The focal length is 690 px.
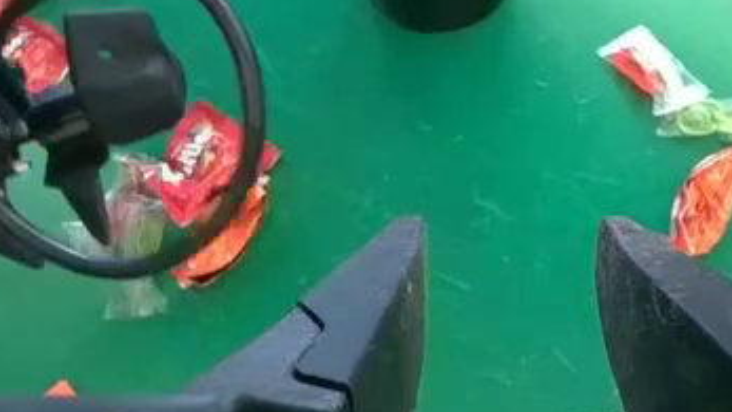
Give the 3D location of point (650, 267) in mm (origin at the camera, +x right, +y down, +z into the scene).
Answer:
(35, 8, 83)

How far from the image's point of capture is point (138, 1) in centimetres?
54.9

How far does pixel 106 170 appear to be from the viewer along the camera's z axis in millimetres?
478

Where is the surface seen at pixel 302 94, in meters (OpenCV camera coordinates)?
(-0.042, -0.077, 0.479)

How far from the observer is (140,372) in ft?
1.375

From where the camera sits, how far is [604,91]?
1.406ft

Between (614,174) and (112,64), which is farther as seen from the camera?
(614,174)

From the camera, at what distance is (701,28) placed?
0.432 metres

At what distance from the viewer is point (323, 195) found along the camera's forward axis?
0.442 metres

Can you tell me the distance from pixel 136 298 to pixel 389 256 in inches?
14.83

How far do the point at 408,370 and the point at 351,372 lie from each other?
0.028 meters

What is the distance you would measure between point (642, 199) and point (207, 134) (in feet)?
0.914

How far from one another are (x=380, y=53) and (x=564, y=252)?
0.628ft

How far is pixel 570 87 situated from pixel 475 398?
20.5 cm

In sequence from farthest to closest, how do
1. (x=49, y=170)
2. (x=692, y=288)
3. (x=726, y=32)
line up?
(x=726, y=32)
(x=49, y=170)
(x=692, y=288)

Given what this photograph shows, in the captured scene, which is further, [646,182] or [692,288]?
[646,182]

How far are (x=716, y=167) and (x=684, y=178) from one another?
0.86 inches

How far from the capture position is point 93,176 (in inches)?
14.23

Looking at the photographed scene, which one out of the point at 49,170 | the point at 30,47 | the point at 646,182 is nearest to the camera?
the point at 49,170

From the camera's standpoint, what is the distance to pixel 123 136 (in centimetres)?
33.5

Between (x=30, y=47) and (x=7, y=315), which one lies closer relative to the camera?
(x=7, y=315)

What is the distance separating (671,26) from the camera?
43.8cm

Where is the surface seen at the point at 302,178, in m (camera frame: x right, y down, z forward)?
(-0.039, -0.018, 0.450)
